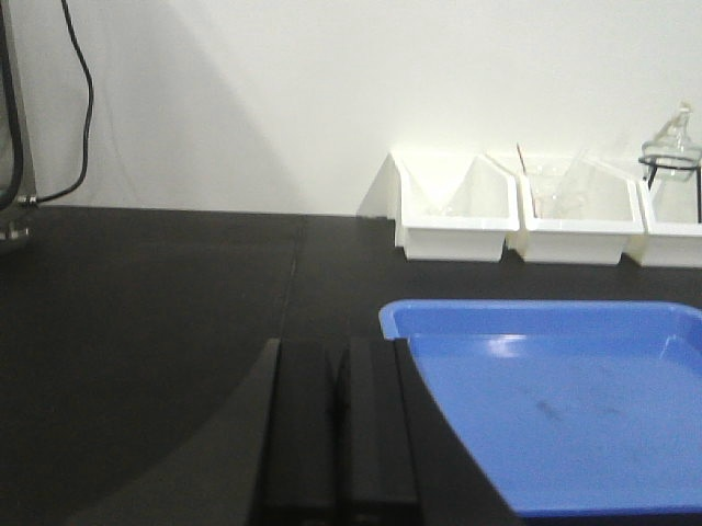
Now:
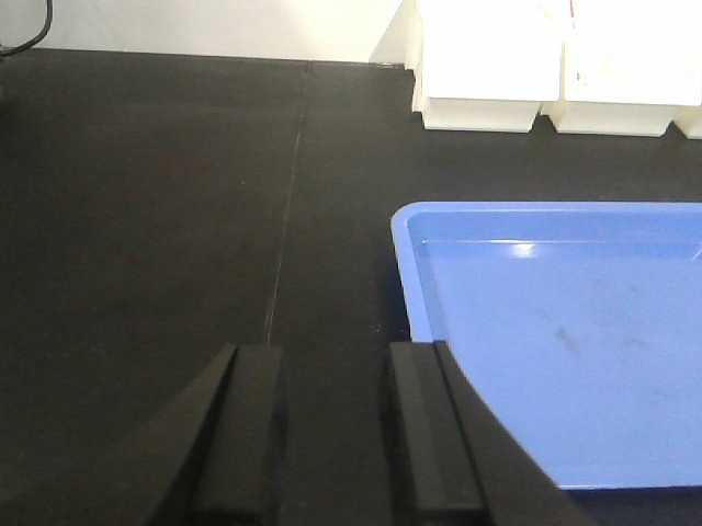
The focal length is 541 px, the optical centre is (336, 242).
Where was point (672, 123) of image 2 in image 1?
[624, 254]
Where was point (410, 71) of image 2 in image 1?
[392, 220]
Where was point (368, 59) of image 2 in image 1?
[354, 213]
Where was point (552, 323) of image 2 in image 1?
[533, 397]
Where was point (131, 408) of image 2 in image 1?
[130, 465]
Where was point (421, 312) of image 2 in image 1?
hidden
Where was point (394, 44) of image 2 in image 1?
[376, 201]
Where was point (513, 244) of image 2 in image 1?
[493, 338]
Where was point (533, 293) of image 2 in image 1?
[514, 374]
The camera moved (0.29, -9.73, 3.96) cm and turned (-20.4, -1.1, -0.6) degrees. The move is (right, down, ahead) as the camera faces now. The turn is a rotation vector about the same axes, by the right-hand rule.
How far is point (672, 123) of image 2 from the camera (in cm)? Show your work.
Same point in image 1: (624, 254)
Lens distortion: small
Without the rotation = (624, 254) rotated by (20.4, 1.1, 0.6) degrees = (656, 57)
Disparity in y = 57 - 123 = -66 px
Pixels from centre = 57 - 242 = -185 px
Depth = (focal length · move down - pixels from centre · move ahead) / disparity = (541 · (-9.73) - (-185) · 3.96) / (-66) = (-5263.93 - (-732.6)) / (-66) = -4531.33 / (-66) = 68.7 cm
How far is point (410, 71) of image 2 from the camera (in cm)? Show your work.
Same point in image 1: (392, 220)
Lens distortion: small
Without the rotation = (392, 220) rotated by (20.4, 1.1, 0.6) degrees = (409, 16)
Disparity in y = 16 - 71 = -55 px
Pixels from centre = 16 - 242 = -226 px
Depth = (focal length · move down - pixels from centre · move ahead) / disparity = (541 · (-9.73) - (-226) · 3.96) / (-55) = (-5263.93 - (-894.96)) / (-55) = -4368.97 / (-55) = 79.4 cm
